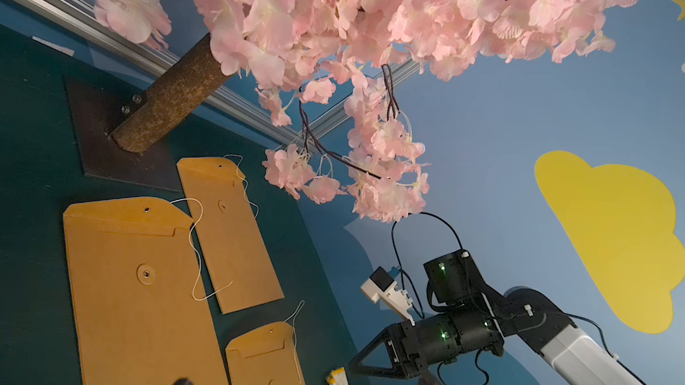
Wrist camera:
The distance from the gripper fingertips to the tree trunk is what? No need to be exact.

14 inches

